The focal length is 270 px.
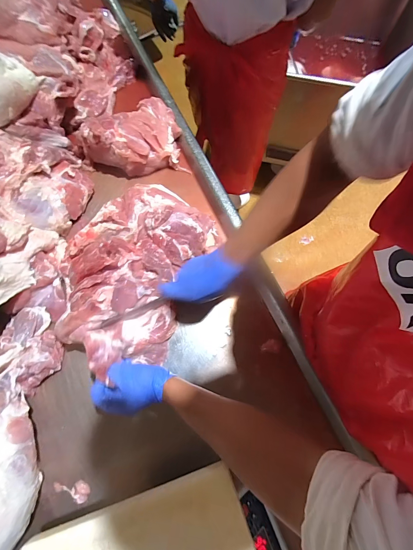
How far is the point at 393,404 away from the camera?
232mm

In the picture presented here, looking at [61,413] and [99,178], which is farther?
[99,178]

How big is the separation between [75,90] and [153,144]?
0.709 ft

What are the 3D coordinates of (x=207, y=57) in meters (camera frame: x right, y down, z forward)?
(0.001, -0.548, 0.675)

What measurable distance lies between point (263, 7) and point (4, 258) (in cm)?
76.5

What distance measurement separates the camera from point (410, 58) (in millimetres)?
227

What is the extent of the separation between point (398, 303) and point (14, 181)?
2.353ft

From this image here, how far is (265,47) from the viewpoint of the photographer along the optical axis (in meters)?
0.68

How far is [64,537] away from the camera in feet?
1.20

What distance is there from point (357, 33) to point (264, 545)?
6.345ft

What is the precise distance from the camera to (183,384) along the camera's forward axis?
1.393 ft

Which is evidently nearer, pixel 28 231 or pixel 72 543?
pixel 72 543

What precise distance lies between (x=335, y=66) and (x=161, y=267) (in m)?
1.47

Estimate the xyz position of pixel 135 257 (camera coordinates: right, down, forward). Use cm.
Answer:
(-13.6, -3.3, 51.1)

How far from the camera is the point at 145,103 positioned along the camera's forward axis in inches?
27.37

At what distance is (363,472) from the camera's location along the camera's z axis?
243 millimetres

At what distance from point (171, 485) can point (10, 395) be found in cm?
34.2

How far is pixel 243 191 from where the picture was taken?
127.0 centimetres

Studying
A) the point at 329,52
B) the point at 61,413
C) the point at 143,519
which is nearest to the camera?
the point at 143,519

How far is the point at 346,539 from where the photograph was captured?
0.22 m

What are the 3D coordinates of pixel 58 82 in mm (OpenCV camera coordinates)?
(-338, -442, 612)

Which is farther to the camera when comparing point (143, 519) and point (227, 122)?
point (227, 122)

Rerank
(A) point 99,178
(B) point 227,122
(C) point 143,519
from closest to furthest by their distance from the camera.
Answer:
1. (C) point 143,519
2. (A) point 99,178
3. (B) point 227,122
